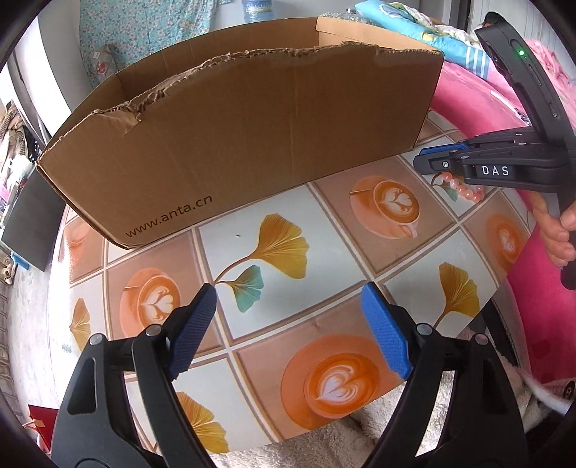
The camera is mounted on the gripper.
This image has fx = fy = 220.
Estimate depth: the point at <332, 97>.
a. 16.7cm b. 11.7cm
b
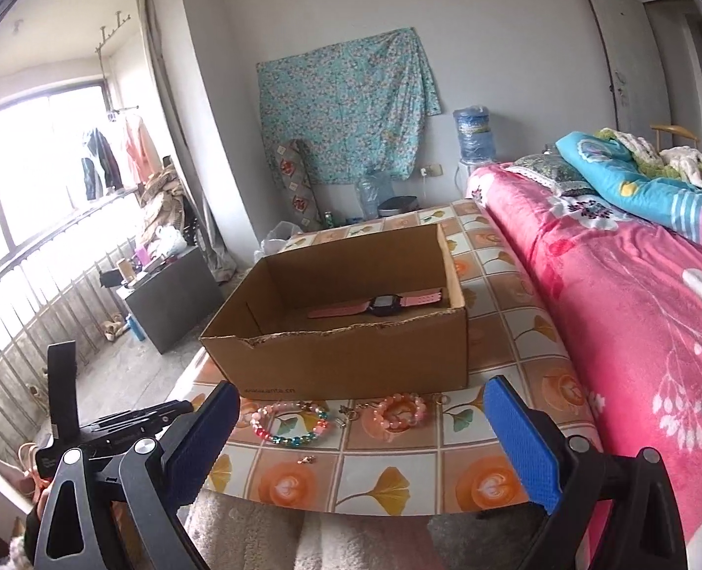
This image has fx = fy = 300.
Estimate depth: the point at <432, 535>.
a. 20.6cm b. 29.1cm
a
